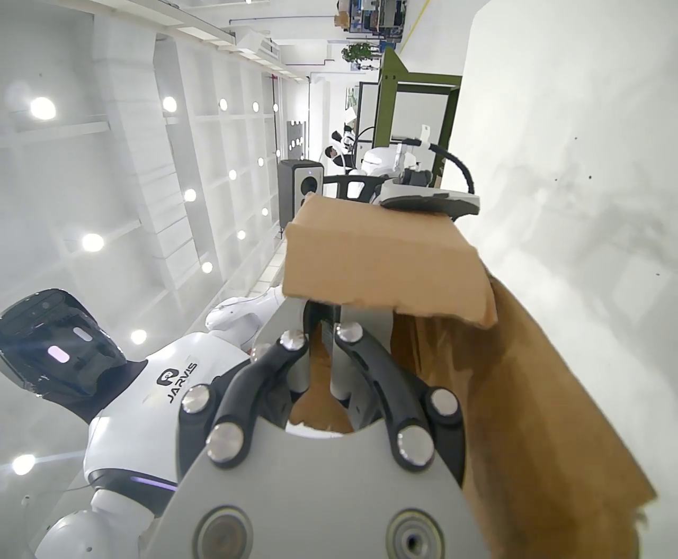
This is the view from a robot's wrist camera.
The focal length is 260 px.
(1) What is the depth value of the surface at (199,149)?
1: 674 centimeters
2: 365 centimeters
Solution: 2: 365 centimeters
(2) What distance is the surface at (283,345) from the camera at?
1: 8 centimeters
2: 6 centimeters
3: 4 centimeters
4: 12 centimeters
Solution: 1: 8 centimeters
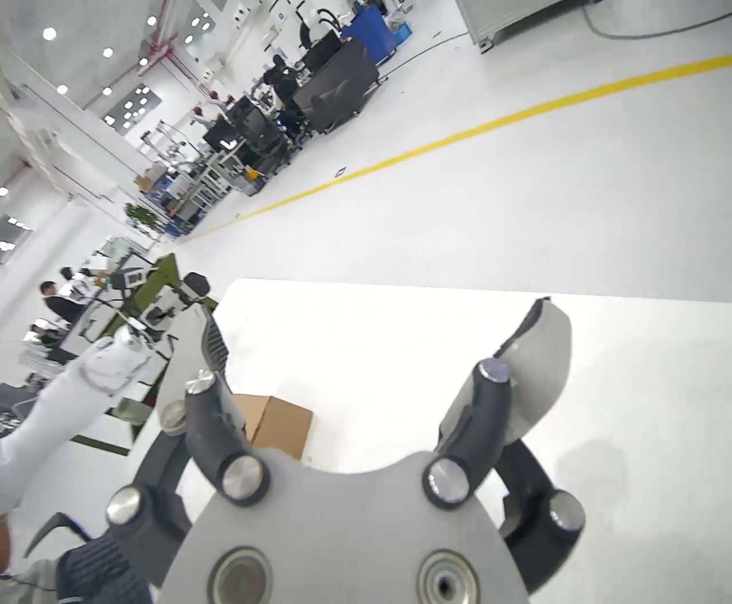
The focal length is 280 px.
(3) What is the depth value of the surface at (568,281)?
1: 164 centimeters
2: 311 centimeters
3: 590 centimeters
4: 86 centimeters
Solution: 4: 86 centimeters
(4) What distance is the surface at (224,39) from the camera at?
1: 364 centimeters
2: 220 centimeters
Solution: 1: 364 centimeters
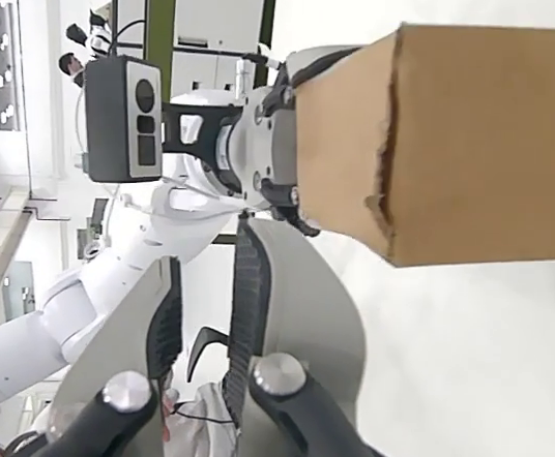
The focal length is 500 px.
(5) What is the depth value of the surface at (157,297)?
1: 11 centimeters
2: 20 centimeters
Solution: 1: 11 centimeters
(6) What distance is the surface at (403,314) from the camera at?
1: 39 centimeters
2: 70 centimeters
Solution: 1: 39 centimeters
